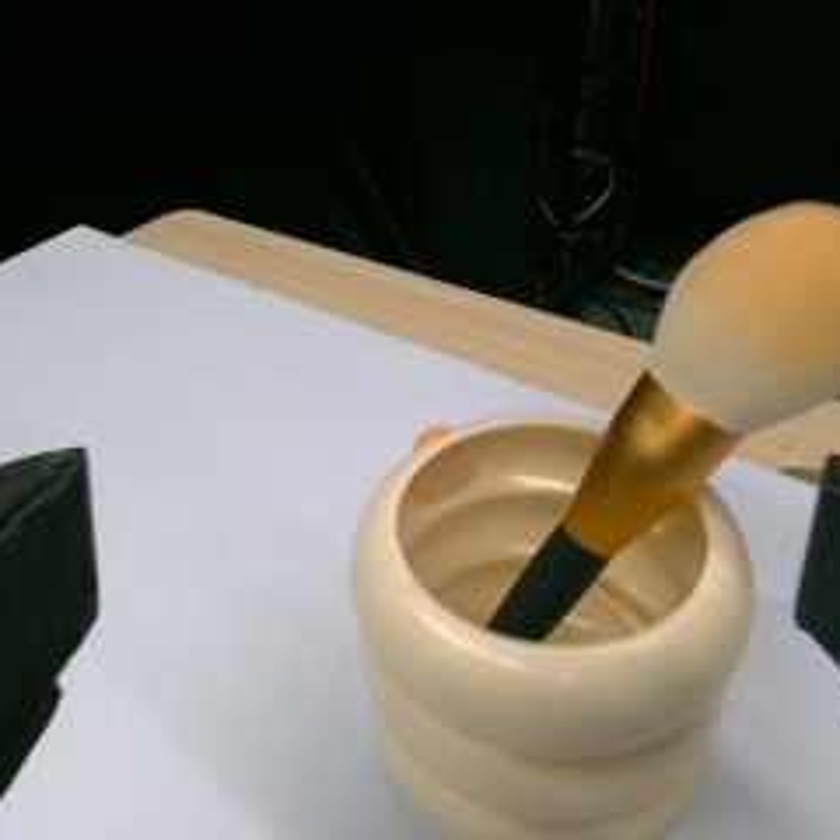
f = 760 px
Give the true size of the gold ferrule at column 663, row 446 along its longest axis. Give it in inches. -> Approximately 1.8 in.
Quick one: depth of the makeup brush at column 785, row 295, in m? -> Depth: 0.162 m.
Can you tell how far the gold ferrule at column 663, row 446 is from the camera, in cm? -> 18.4 cm.
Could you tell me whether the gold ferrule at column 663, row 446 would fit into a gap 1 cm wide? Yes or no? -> No
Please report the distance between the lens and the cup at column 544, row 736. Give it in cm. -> That's 16.8 cm.
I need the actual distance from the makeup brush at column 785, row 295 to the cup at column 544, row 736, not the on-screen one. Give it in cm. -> They're about 10.9 cm apart.
